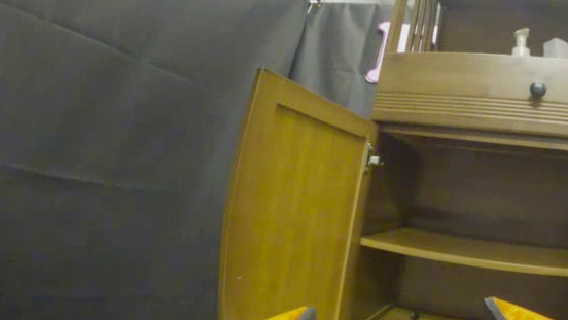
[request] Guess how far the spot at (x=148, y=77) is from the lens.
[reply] Depth: 988 millimetres.
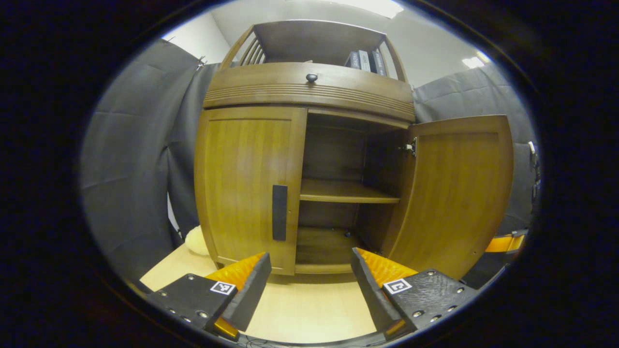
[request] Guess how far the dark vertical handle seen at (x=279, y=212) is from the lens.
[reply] Depth: 195 millimetres.
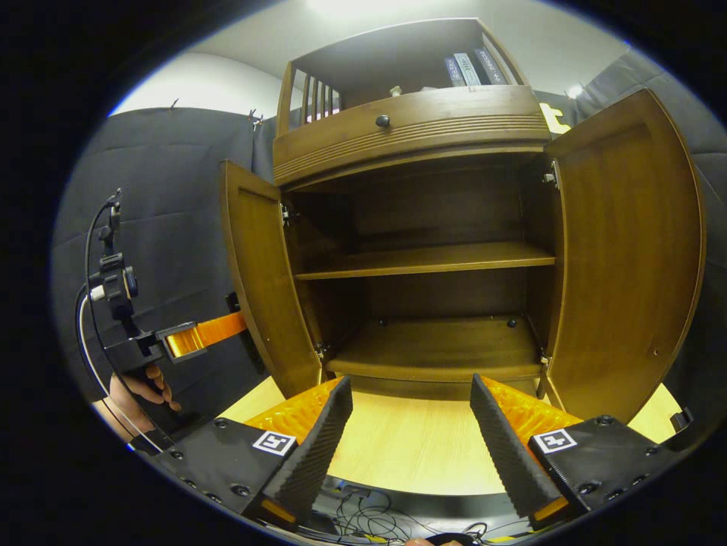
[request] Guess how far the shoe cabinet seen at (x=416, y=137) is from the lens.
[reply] Depth: 347 millimetres.
